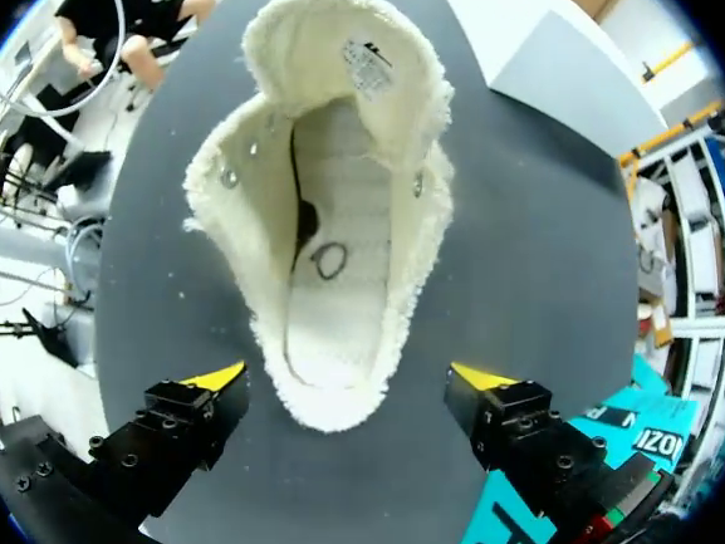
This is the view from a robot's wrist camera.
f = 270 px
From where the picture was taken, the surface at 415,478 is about 167 millimeters away.
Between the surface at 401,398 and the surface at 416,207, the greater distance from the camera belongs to the surface at 401,398.
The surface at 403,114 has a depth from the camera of 83 millimeters.
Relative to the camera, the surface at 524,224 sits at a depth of 205 millimeters.
